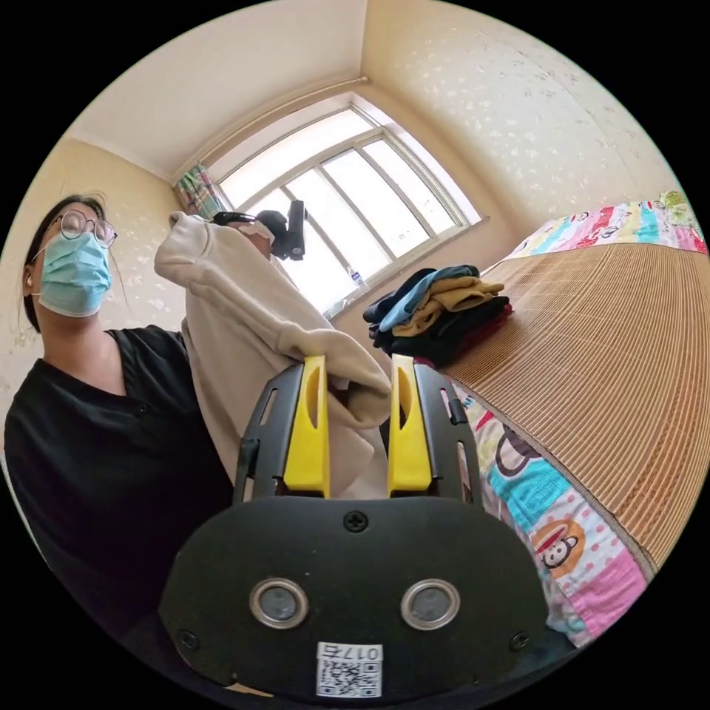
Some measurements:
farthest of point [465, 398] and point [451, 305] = point [451, 305]
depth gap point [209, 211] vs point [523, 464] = 1.069 m
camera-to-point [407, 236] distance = 1.809 m
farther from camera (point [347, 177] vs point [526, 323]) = point [347, 177]
